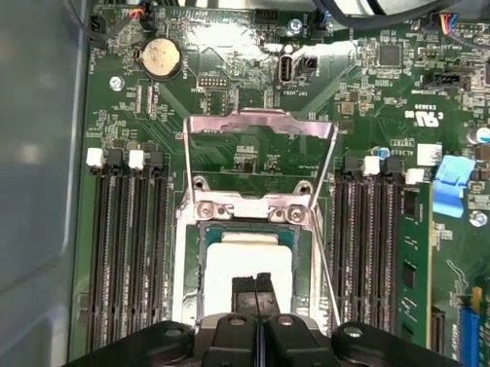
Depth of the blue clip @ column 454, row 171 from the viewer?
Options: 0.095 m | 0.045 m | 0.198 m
0.198 m
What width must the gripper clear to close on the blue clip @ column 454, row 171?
0.015 m
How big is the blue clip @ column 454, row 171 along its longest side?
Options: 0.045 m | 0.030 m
0.030 m
